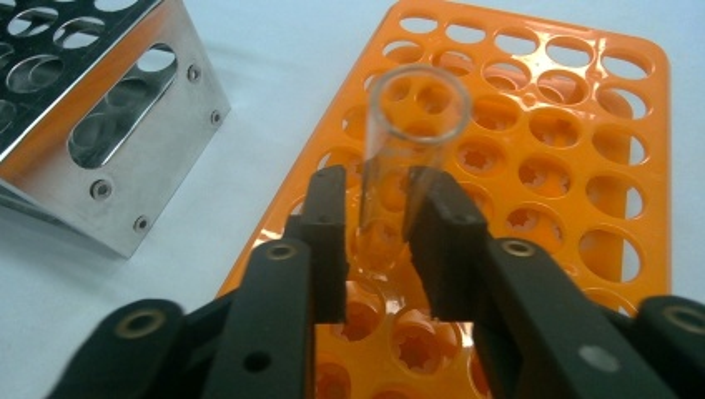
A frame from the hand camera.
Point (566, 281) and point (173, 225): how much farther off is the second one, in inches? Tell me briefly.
Roughly 4.6 inches.
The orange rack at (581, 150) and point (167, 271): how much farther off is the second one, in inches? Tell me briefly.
Roughly 1.5 inches.
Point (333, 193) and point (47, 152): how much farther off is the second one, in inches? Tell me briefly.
Roughly 1.4 inches.
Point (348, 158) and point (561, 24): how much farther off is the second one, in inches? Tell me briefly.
Roughly 1.1 inches.
